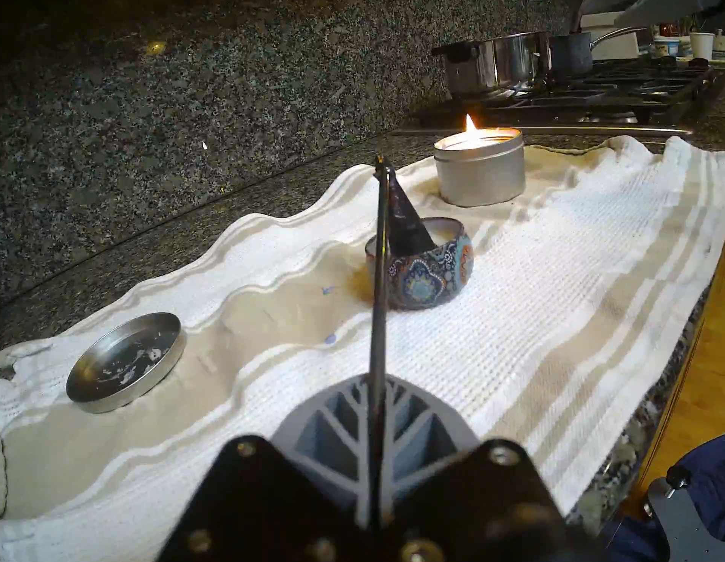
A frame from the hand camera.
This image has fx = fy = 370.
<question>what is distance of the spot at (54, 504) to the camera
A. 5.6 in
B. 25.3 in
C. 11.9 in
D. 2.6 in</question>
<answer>A</answer>
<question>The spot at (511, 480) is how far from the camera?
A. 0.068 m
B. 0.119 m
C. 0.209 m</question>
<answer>A</answer>
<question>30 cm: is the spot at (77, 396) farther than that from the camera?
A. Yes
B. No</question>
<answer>B</answer>
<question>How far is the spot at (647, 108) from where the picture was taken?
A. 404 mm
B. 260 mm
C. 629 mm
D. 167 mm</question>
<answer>A</answer>
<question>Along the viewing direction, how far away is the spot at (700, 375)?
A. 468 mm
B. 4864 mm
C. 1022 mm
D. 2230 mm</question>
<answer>C</answer>
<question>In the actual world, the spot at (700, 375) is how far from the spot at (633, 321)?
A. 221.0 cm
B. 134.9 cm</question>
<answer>B</answer>
